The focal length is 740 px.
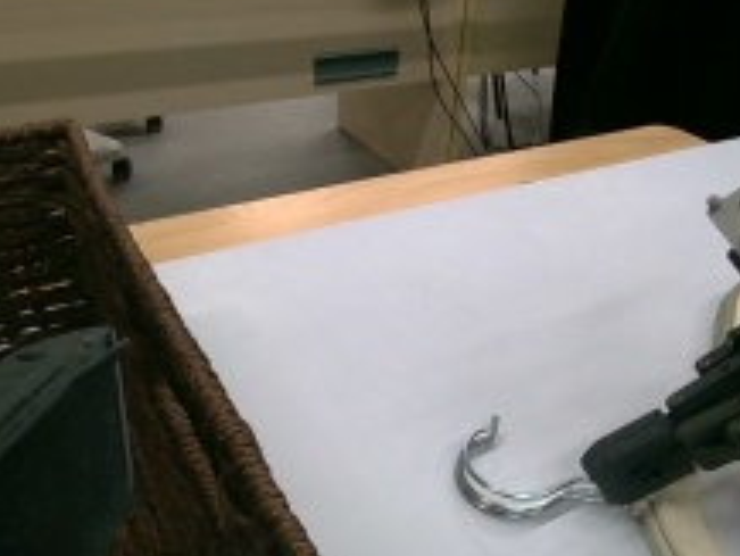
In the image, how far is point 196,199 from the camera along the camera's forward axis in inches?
74.21

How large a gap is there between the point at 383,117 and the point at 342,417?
5.970ft

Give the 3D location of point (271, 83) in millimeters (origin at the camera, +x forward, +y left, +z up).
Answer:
(1588, 207, 409)

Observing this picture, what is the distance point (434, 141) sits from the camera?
1920 mm

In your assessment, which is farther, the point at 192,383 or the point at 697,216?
the point at 697,216

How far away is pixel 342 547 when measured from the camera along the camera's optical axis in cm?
29.3

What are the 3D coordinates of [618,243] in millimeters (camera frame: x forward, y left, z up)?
(521, -177, 24)

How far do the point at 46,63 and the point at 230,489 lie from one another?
4.533 ft

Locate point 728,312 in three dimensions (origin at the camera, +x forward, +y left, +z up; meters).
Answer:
(0.433, -0.214, -0.020)

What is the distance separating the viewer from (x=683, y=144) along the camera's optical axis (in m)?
0.741

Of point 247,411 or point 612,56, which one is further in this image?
point 612,56

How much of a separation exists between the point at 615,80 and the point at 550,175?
1.025 metres

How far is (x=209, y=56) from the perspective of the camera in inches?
59.03

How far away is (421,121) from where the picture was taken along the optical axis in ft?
6.406

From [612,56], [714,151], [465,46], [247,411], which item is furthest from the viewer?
[465,46]

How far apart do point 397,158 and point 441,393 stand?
176.4 cm

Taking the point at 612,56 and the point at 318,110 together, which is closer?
the point at 612,56

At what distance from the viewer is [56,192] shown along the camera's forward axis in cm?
35.3

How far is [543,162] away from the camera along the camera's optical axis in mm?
691

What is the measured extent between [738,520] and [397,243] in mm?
274

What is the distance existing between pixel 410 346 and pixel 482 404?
59 millimetres

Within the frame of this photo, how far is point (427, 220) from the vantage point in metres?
0.539

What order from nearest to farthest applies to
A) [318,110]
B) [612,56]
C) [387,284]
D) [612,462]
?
[612,462] < [387,284] < [612,56] < [318,110]
